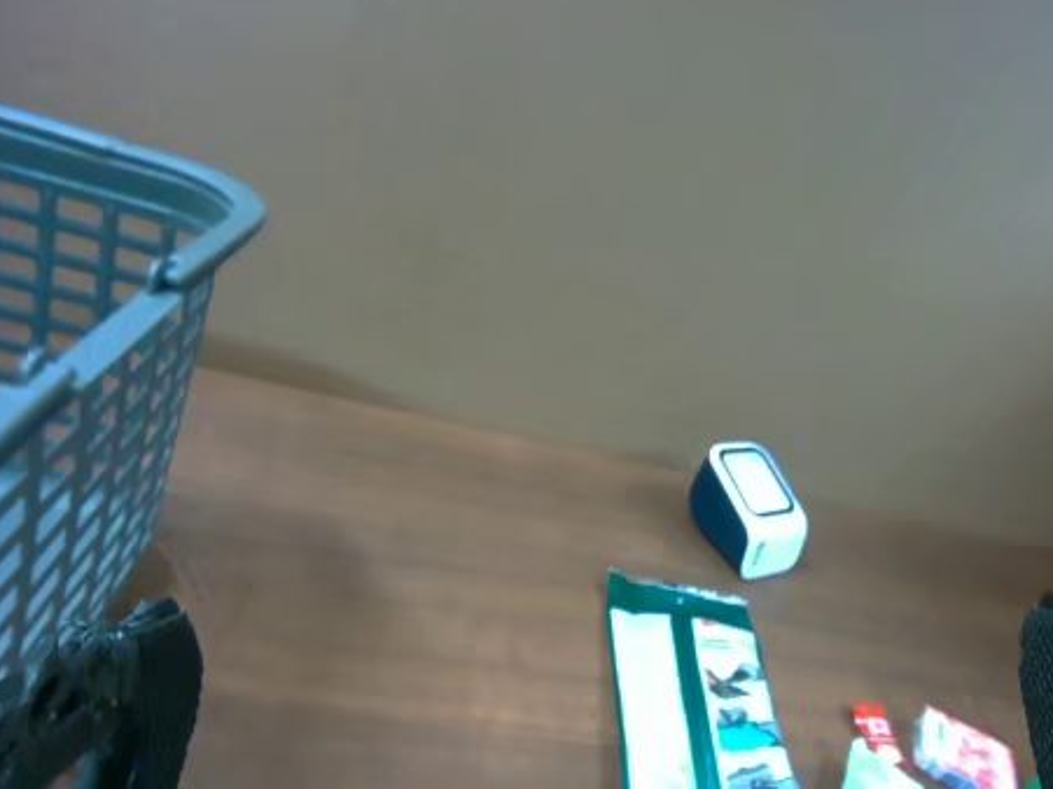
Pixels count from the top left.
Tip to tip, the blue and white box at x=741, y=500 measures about 14.0 centimetres.
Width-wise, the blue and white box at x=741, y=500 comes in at 9.9 centimetres.
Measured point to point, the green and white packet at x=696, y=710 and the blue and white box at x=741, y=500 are 23.4 centimetres apart.
